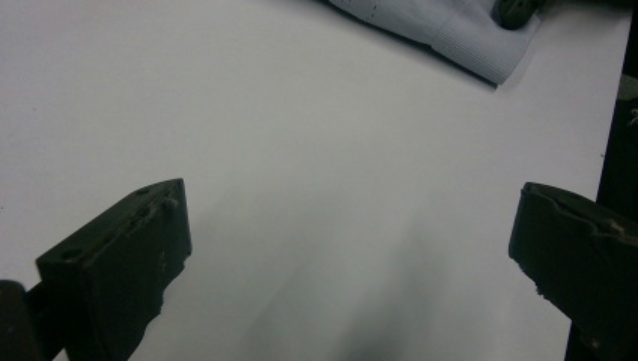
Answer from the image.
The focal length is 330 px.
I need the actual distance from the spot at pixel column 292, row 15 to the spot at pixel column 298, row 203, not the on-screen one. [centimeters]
It comes to 17.2 cm.

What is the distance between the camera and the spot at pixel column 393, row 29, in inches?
Maybe 9.5 in.

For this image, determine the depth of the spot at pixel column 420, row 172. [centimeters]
About 17.6 cm.

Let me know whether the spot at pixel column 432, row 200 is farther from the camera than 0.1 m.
Yes.

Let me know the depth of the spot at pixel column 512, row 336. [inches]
5.1 in, roughly.

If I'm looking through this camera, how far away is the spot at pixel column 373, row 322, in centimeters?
13.0 cm.

